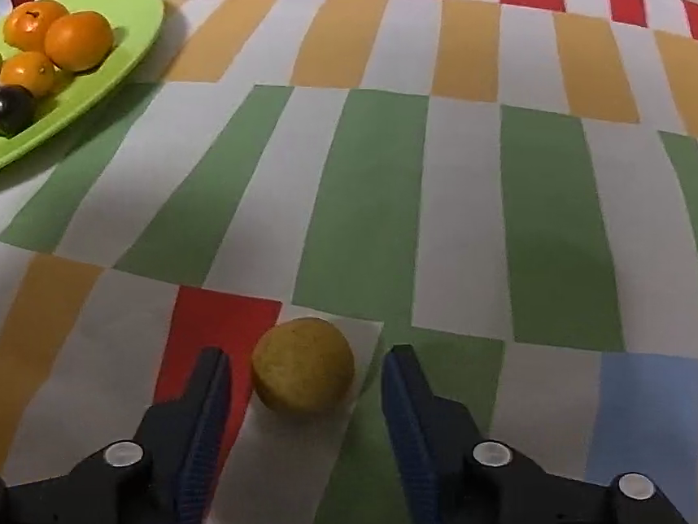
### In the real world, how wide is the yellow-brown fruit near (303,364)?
2.6 cm

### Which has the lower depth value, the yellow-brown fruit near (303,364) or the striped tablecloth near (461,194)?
The yellow-brown fruit

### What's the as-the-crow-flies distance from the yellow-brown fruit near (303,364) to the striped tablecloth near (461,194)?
9.3 cm

